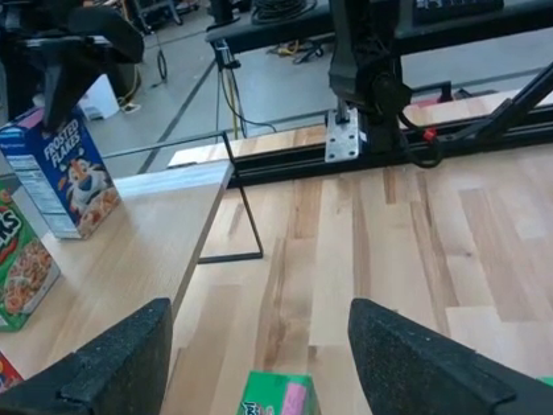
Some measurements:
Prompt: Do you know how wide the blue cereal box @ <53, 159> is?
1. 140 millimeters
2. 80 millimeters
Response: 2

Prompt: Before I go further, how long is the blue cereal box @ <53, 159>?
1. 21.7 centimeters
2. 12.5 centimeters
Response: 2

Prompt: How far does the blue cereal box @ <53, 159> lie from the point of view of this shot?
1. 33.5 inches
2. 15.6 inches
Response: 2

